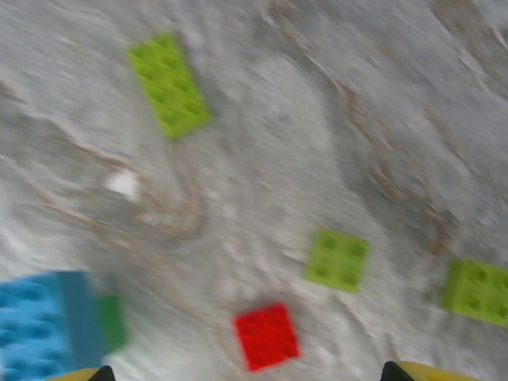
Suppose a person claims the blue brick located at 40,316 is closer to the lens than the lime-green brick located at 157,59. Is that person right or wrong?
right

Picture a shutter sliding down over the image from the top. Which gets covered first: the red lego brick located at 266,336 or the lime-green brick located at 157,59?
the lime-green brick

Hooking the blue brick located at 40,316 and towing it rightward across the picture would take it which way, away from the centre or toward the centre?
toward the centre

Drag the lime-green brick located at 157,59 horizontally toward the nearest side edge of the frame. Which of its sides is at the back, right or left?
right

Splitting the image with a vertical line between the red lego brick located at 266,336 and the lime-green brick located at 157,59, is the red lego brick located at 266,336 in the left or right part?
right

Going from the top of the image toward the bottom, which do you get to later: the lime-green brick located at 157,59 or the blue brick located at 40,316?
the blue brick

